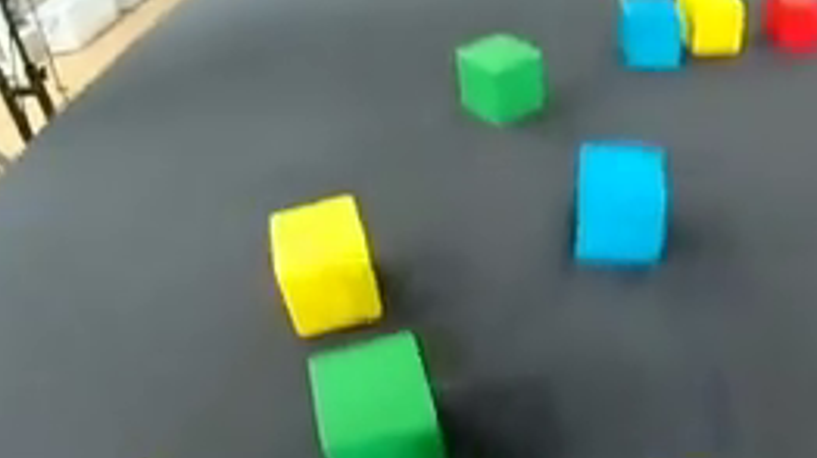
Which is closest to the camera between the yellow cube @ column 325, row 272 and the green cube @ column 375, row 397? The green cube
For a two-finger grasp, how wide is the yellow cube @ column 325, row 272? 1.2 inches
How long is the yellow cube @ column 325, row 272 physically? 1.7 inches
